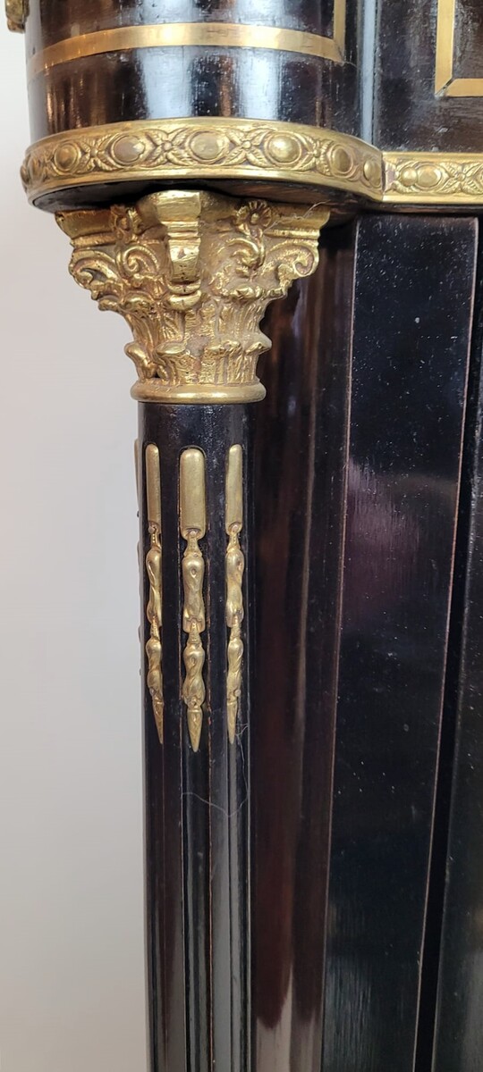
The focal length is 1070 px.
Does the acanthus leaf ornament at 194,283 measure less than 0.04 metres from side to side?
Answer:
No
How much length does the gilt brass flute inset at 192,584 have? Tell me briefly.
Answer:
About 0.116 metres, I think.
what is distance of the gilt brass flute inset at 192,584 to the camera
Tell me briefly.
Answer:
I'd estimate 0.412 metres.
